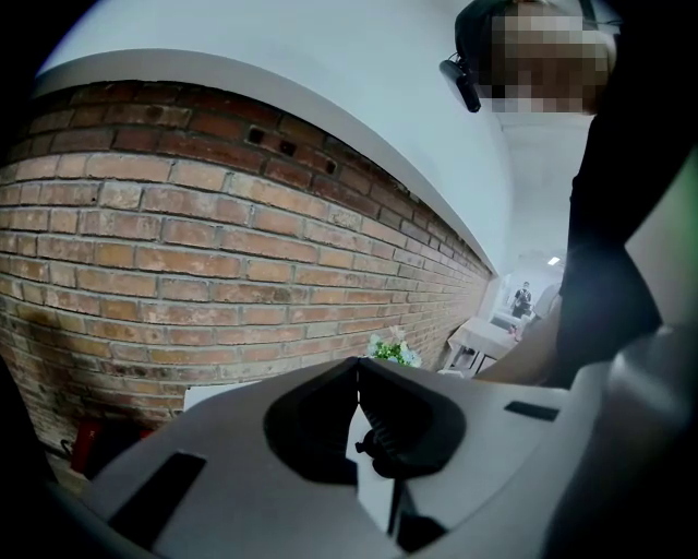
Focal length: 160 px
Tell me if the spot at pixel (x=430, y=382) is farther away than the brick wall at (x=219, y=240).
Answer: No.
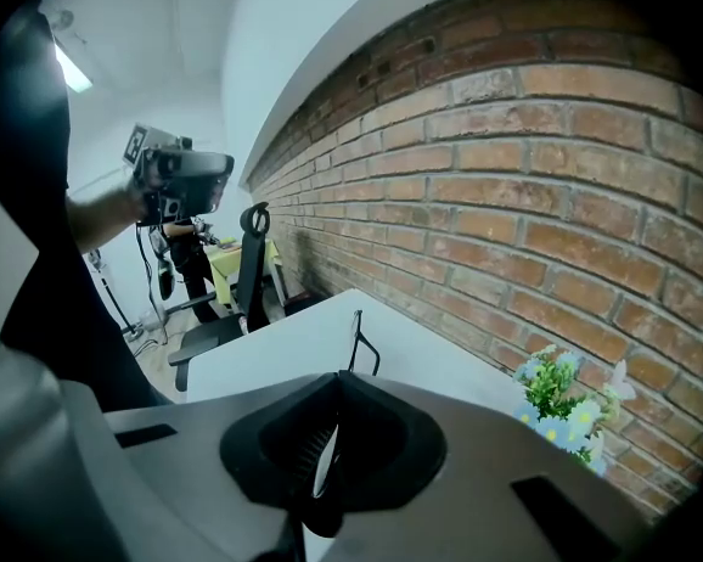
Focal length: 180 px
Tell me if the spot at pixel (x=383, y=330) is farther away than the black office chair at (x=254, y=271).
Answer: No.
